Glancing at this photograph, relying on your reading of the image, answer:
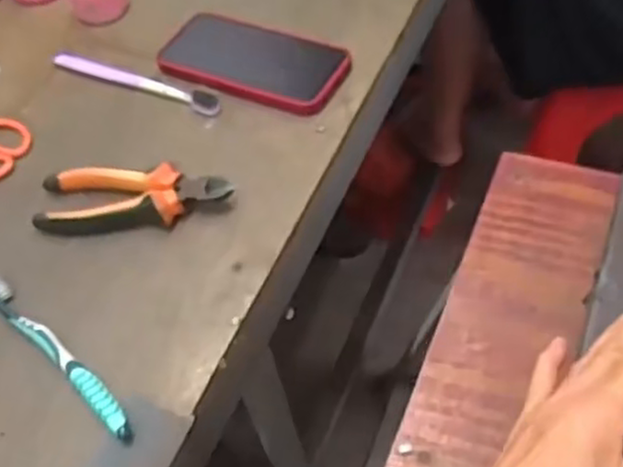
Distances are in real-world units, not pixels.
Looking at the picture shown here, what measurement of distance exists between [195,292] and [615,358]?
0.280 metres

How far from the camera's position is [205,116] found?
62.8 cm

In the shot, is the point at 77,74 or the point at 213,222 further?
the point at 77,74

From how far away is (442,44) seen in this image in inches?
46.82

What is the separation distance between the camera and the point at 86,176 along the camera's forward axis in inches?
22.32

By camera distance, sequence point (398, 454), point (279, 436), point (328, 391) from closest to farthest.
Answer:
point (398, 454), point (279, 436), point (328, 391)

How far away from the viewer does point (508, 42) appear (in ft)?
3.461

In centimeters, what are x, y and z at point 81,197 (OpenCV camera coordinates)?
(-18.6, -2.9, 59.6)

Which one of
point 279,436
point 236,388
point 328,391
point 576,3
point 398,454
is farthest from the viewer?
point 328,391

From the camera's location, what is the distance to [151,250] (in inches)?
21.93

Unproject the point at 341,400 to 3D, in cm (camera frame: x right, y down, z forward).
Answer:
(4.5, 24.7, 109.1)

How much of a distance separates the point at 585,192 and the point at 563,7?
474 millimetres

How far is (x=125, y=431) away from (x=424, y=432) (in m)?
0.190

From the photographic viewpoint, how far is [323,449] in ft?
3.494

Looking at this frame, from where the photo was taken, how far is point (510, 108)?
1.354 meters

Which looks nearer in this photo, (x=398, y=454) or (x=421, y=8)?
(x=398, y=454)

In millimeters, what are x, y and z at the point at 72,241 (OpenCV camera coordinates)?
(-186, 6, 574)

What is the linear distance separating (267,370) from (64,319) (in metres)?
0.162

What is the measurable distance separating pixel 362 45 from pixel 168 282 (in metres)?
0.282

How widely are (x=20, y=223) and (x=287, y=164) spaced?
21.8 centimetres

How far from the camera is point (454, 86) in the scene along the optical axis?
121.2 centimetres

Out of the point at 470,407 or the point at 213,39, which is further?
the point at 213,39

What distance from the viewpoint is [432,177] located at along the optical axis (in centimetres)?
132.6
